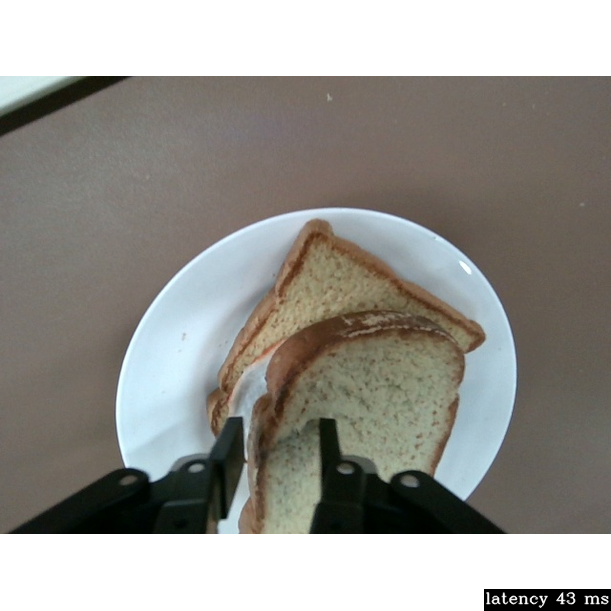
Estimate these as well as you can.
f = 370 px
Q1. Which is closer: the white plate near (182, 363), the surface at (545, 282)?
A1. The white plate near (182, 363)

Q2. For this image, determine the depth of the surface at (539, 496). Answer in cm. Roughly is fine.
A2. 29 centimetres

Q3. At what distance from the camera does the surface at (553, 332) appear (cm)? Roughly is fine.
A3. 26 centimetres

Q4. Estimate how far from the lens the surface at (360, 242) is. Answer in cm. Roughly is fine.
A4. 18 centimetres

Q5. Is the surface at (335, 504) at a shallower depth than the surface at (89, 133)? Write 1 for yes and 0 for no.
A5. 1

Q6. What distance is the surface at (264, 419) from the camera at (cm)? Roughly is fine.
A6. 16 centimetres

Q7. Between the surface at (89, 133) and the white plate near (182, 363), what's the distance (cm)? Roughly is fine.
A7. 12 centimetres

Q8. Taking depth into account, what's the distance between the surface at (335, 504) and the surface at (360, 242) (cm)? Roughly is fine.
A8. 12 centimetres

